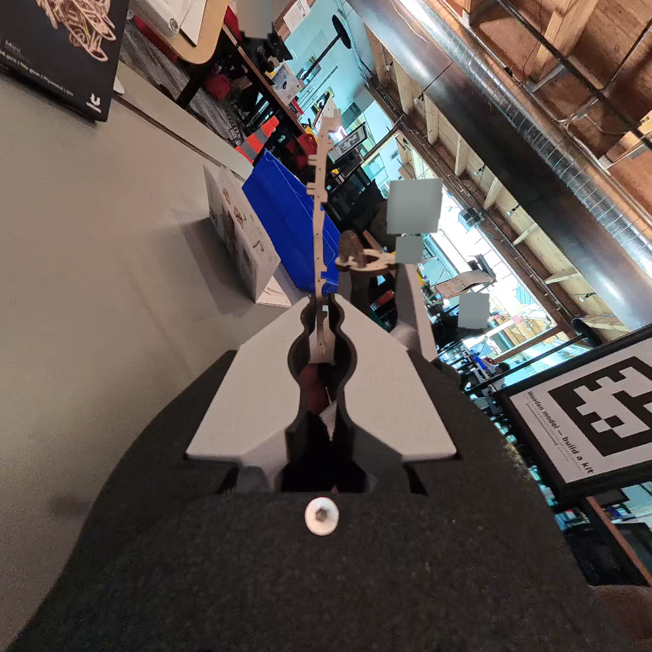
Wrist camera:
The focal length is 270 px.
**Question:** I want to know how far the long thin wooden strip seen at (x=320, y=225) is from the camera. Answer in centimetres. Tell me briefly.
**Answer:** 13.4 centimetres or so.

**Question:** I want to know how far the spot at (x=301, y=147) is from the camera. Answer in centimetres. Tell me briefly.
**Answer:** 271.8 centimetres or so.

**Question:** I want to know how far the white booklet seen at (x=240, y=233) is from the camera. Answer in centimetres. Tell me briefly.
**Answer:** 32.1 centimetres or so.

**Question:** I want to know how far the blue bin seen at (x=282, y=225) is from the camera. Answer in centimetres. Tell me briefly.
**Answer:** 54.5 centimetres or so.

**Question:** I want to know how far the spot at (x=461, y=74) is from the camera. Answer in centimetres. Tell me briefly.
**Answer:** 369.7 centimetres or so.

**Question:** I want to know how far the grey tabletop seen at (x=88, y=282) is from the camera. Answer in centimetres. Tell me briefly.
**Answer:** 20.8 centimetres or so.

**Question:** Relative to the camera, is the spot at (x=416, y=3) nearer than the spot at (x=627, y=44)?
**Answer:** No

